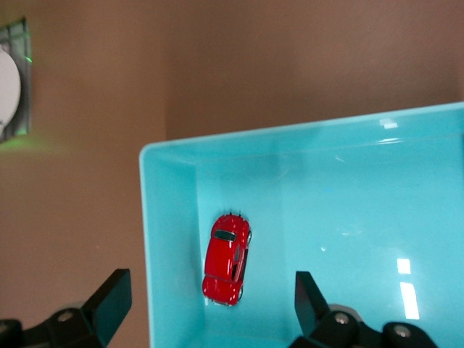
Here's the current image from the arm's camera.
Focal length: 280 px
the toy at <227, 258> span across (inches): 1.8
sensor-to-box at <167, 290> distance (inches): 10.9
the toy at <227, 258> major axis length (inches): 3.9
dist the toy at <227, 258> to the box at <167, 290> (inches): 2.7
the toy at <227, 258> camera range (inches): 12.1
